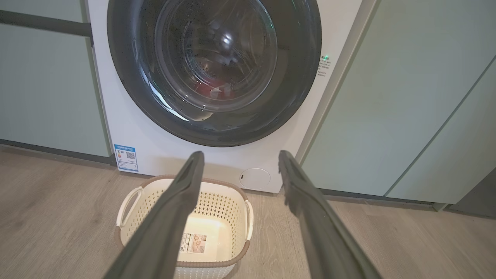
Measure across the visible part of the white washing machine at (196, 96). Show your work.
Physical size ≈ 60.8 cm
Endpoints: (102, 96), (321, 96)
Size in the image = 321 − 102 = 219 px
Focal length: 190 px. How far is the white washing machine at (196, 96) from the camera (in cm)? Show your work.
Distance from the camera = focal length × physical size / size in the image = 190 × 60.8 / 219 = 52.7 cm
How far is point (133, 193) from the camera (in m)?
0.45
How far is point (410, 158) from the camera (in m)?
0.67
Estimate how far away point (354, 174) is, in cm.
70.7
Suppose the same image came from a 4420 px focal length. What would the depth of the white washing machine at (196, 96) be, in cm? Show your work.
Distance from the camera = focal length × physical size / size in the image = 4420 × 60.8 / 219 = 1227.1 cm
